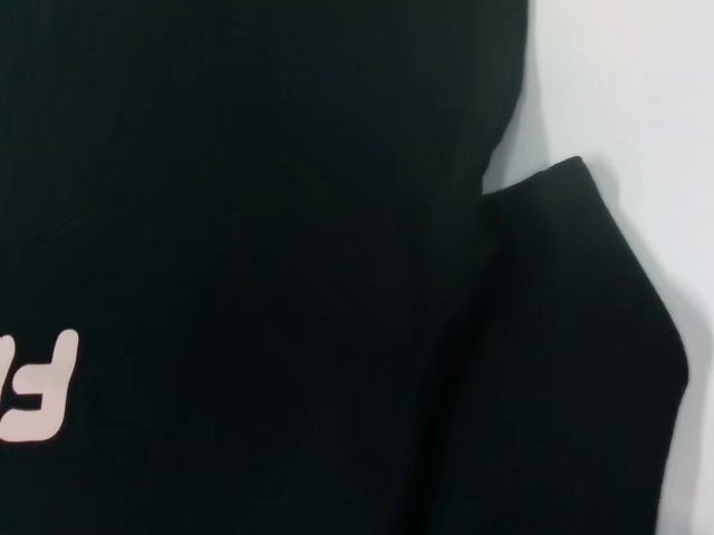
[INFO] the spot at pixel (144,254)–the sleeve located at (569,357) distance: 7.3 in.
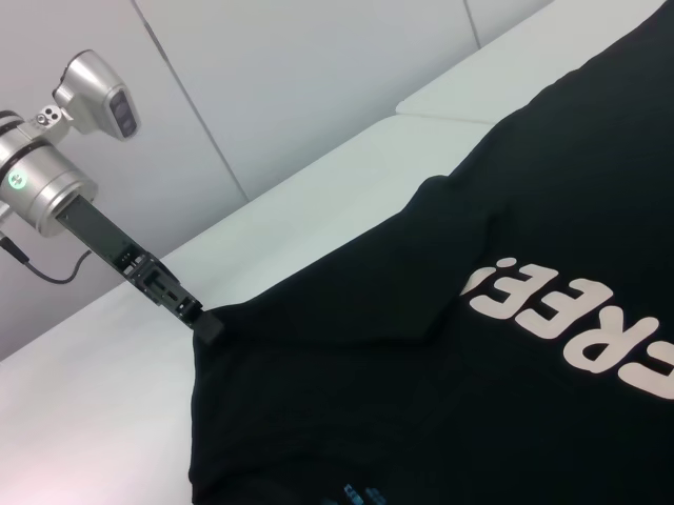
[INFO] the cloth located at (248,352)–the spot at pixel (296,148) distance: 17.4 in.
